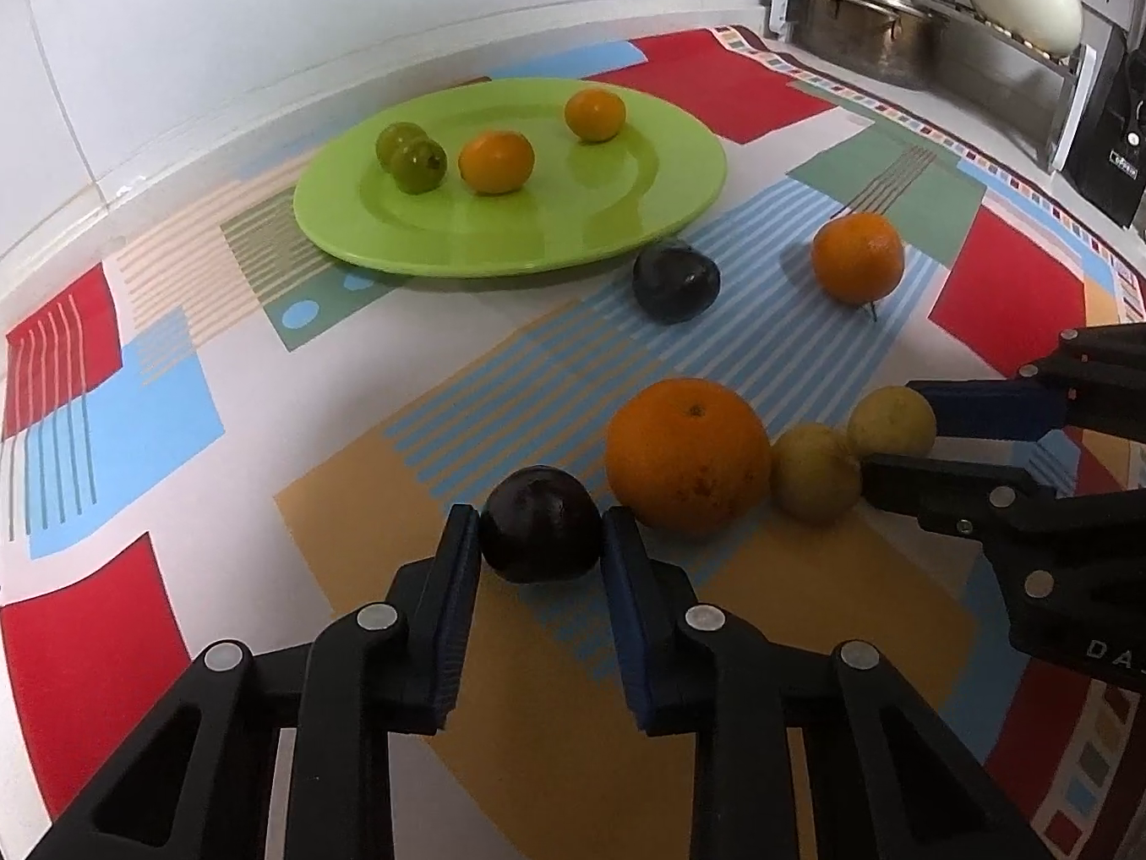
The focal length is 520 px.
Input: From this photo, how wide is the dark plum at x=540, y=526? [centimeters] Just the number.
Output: 2.7
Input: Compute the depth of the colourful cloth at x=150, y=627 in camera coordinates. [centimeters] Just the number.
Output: 11.5
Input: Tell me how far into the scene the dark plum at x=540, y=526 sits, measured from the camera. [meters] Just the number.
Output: 0.106
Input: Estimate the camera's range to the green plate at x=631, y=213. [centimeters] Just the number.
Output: 21.0
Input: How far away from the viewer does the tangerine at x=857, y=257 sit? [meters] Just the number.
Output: 0.165
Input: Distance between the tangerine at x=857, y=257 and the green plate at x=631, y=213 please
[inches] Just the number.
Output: 3.8
